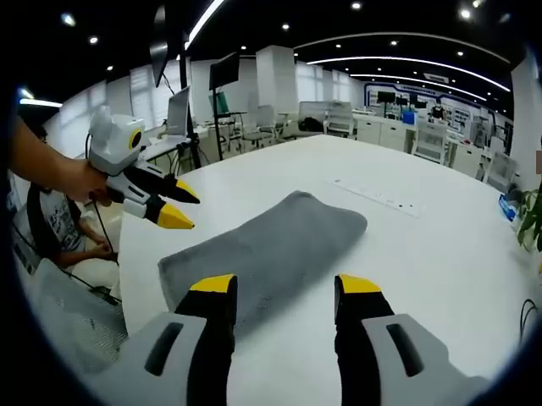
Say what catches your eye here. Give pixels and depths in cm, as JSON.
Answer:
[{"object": "towel", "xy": [271, 249], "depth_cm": 29.3}]

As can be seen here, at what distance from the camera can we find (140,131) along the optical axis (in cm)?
17.5

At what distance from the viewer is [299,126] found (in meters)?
2.614

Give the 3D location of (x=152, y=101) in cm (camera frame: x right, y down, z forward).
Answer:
(-316.6, -238.4, 308.3)

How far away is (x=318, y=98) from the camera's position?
5.540 m

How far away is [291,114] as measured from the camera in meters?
3.470

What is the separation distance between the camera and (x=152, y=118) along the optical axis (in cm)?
326.8

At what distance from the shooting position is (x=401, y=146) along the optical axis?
202.1 cm

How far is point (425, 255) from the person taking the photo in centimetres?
23.4

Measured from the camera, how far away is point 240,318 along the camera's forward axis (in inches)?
7.25

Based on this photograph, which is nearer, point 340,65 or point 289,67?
point 289,67

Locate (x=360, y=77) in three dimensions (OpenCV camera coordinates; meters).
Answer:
(3.234, -4.924, 5.522)

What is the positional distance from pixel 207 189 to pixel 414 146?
2.551 meters

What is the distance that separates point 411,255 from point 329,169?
0.405 meters

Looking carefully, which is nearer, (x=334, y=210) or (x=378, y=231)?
(x=378, y=231)

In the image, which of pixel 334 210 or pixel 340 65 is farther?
pixel 340 65

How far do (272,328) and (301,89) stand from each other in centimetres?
615.8

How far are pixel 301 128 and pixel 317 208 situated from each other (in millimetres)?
2448
